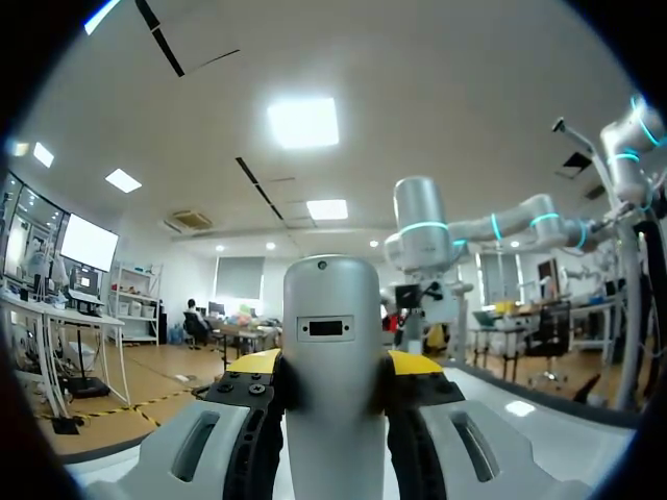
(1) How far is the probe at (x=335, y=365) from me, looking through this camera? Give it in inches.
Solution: 3.1 in
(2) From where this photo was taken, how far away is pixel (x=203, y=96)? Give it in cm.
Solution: 129.1 cm
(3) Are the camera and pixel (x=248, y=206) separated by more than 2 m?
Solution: yes
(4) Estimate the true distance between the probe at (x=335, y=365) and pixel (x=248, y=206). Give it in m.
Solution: 3.724 m
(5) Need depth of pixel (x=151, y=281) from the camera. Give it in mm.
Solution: 3509 mm
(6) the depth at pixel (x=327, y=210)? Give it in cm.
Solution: 356.9 cm
